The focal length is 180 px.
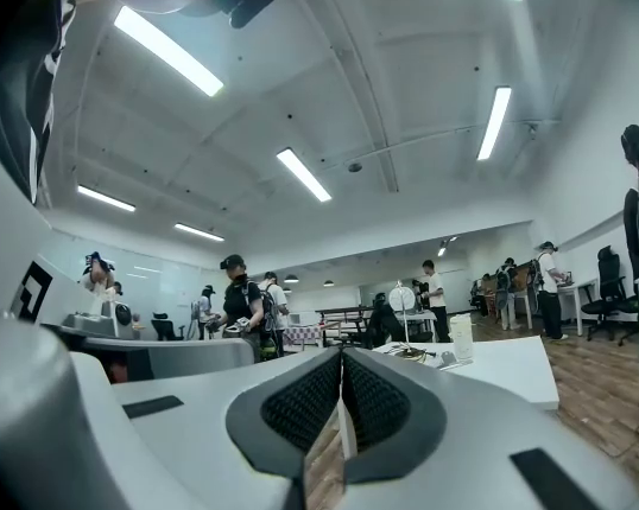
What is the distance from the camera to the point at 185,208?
4024 millimetres

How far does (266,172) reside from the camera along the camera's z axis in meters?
3.356

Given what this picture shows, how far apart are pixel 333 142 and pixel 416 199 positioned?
2068 mm

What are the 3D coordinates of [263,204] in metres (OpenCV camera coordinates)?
(-1.443, -1.270, 4.409)

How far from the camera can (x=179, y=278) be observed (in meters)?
4.338

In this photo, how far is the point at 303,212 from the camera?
462.2 cm

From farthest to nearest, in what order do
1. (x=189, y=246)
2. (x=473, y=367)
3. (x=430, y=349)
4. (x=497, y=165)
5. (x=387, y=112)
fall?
(x=189, y=246) > (x=497, y=165) > (x=387, y=112) > (x=430, y=349) > (x=473, y=367)

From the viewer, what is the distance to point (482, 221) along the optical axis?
2585mm

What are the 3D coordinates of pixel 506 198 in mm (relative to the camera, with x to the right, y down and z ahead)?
(3743, -1185, 2378)

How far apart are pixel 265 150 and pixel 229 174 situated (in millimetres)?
1024

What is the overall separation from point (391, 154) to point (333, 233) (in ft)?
6.843

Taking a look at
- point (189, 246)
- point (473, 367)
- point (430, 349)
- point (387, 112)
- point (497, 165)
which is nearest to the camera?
point (473, 367)

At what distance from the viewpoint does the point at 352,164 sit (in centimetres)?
220.1

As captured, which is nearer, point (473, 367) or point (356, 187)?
point (473, 367)

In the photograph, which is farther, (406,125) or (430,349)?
(406,125)

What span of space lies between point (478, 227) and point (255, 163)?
14.447 feet

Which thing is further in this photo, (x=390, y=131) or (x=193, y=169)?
(x=193, y=169)

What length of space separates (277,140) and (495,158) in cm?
407.5

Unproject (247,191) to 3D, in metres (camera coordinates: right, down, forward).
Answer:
(-1.651, -1.431, 3.865)

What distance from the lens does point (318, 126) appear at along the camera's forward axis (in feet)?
7.816

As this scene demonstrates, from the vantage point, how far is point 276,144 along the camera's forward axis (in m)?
2.705

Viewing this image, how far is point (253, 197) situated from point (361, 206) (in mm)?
2549

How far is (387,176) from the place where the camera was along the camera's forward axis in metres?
3.168
